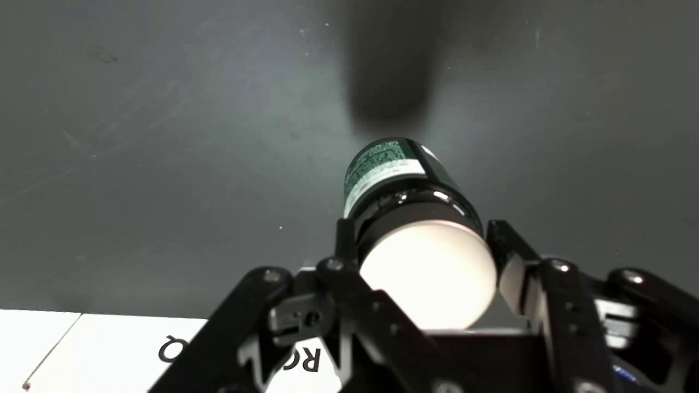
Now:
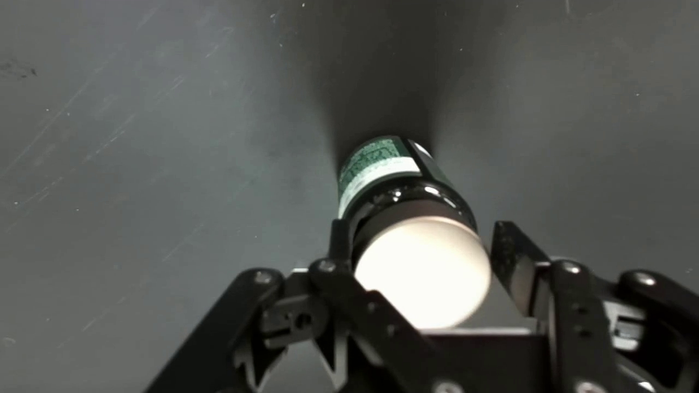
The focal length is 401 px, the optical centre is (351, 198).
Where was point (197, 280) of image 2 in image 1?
[229, 226]
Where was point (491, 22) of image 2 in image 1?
[476, 49]
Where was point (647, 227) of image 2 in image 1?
[589, 218]
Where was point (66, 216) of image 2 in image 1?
[131, 169]
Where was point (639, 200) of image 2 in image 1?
[584, 196]
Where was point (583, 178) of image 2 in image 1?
[540, 176]
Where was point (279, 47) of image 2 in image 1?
[306, 55]
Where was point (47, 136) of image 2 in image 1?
[121, 107]
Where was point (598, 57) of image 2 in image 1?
[560, 82]
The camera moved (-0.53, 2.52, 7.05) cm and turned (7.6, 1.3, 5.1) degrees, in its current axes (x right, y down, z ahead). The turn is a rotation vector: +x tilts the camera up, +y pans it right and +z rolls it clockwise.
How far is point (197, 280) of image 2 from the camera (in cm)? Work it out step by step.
Match in image 1: (229, 226)
Lens distortion: small
With the camera's turn undone = (229, 226) rotated by (-7.6, -1.3, -5.1) degrees = (222, 292)
Disparity in x = 222 - 197 = 25 px
Pixels from centre = 222 - 351 = -129 px
Depth = (focal length · move right - pixels from centre · move ahead) / disparity = (401 · (-0.53) - (-129) · 7.05) / 25 = (-212.53 - (-909.45)) / 25 = 696.92 / 25 = 27.9 cm
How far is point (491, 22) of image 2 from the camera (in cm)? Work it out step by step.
Match in image 1: (476, 49)
Lens distortion: small
With the camera's turn undone = (476, 49) rotated by (-7.6, -1.3, -5.1) degrees = (451, 98)
Disparity in y = 98 - 22 = 76 px
Pixels from centre = 98 - 198 = -100 px
Depth = (focal length · move down - pixels from centre · move ahead) / disparity = (401 · 2.52 - (-100) · 7.05) / 76 = (1010.52 - (-705)) / 76 = 1715.52 / 76 = 22.6 cm
